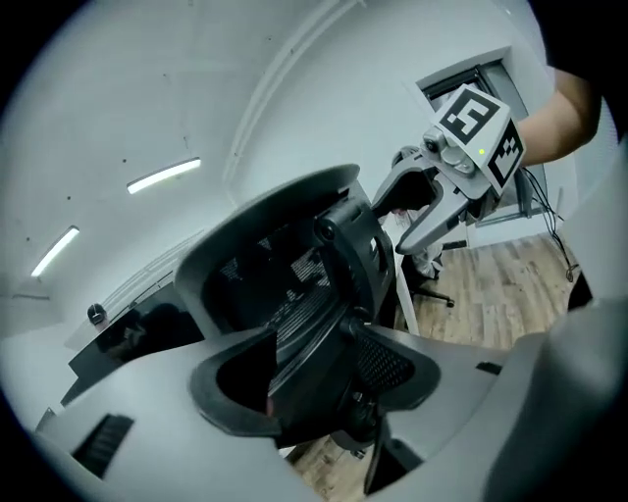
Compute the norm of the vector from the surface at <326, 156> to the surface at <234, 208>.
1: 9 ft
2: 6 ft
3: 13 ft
1
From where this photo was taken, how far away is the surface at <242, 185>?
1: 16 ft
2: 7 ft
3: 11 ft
3
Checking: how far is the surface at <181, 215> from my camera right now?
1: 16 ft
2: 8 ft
2
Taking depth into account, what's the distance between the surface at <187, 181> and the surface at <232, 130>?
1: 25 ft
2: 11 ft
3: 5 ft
3
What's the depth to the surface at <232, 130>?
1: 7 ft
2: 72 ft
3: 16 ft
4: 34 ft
1
